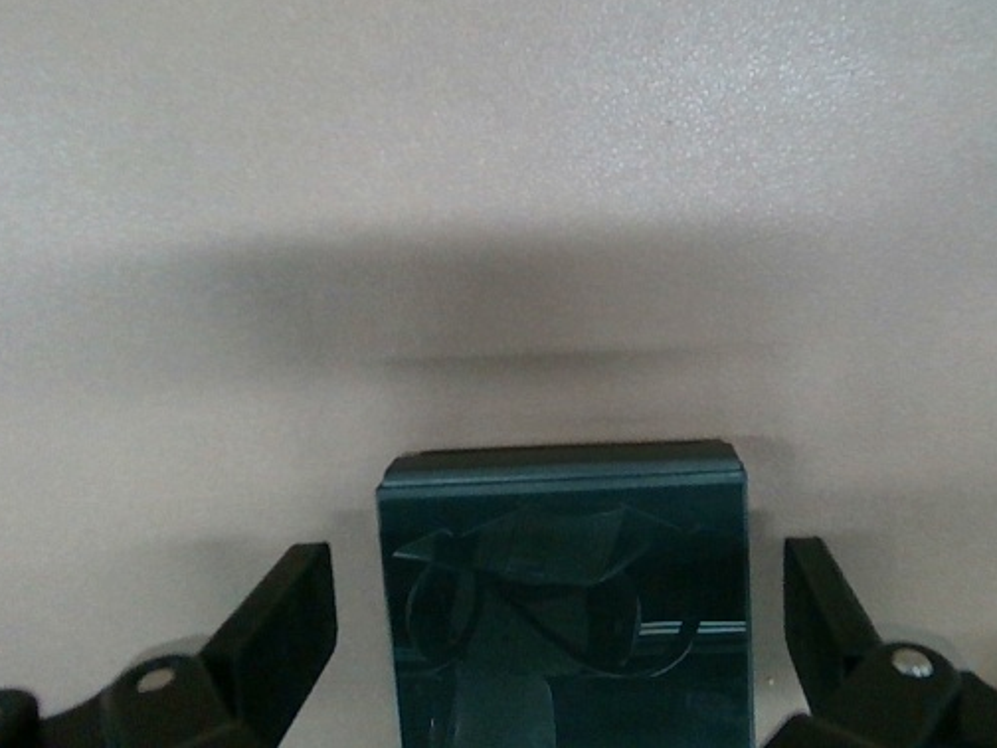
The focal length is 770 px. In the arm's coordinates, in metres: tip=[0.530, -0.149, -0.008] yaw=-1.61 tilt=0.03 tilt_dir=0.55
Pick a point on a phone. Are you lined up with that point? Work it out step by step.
Phone: pixel (562, 592)
Going straight down, the gripper lands at: (559, 554)
Offset right in the image ≈ 0.003 m
Offset up in the image ≈ 0.005 m, ignoring height (the point only appears below the landing spot because of the viewpoint)
Image right, in the arm's axes = (cos(yaw), sin(yaw)) = (cos(-1.61), sin(-1.61)) = (-0.039, -0.999)
Image up, in the arm's axes = (-sin(yaw), cos(yaw)) = (0.999, -0.039)
Move = offset right · image right + offset up · image up = 0.003 · (-0.039, -0.999) + 0.005 · (0.999, -0.039) = (0.005, -0.003) m
New position = tip + move = (0.530, -0.149) + (0.005, -0.003) = (0.535, -0.152) m
Length of the move = √(0.005² + (-0.003)²) = 0.006 m
Lined up (within 0.02 m)? 0.006 < 0.02, so yes
